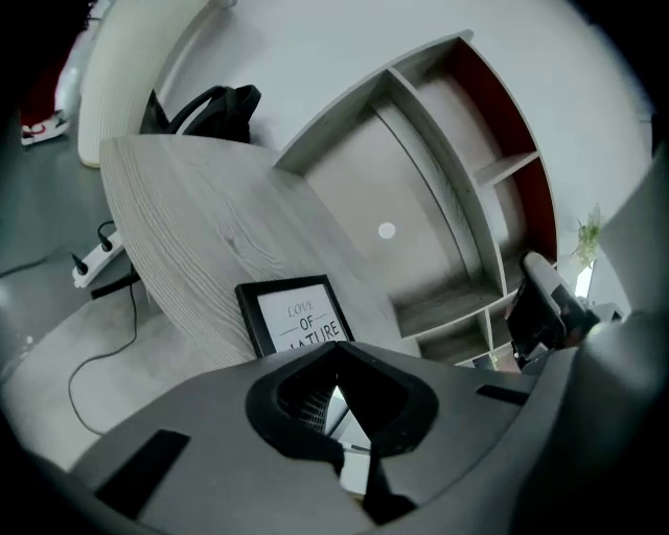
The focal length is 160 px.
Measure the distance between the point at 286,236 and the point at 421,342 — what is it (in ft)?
2.288

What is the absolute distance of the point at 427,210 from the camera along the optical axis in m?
0.388

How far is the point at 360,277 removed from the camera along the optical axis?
40.4cm

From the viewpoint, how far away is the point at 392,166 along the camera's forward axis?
14.26 inches

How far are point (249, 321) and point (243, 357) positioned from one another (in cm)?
3.5

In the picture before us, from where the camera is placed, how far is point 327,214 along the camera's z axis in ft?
1.397

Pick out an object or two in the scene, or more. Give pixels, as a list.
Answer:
- black bag [215, 105]
- power strip [95, 268]

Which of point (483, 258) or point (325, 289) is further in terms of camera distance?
point (483, 258)

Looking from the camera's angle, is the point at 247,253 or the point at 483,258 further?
the point at 483,258

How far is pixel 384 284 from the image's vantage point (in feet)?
1.705

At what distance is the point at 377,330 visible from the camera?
359mm

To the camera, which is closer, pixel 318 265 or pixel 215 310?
pixel 215 310

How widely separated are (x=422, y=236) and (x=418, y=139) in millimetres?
264

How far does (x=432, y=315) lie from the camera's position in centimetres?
45.0

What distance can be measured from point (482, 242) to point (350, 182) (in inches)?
15.63

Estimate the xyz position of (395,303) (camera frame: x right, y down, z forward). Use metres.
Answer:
(0.217, 0.137, 0.545)

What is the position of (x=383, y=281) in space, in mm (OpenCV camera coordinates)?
(158, 53, 515)

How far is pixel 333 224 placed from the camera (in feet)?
1.404
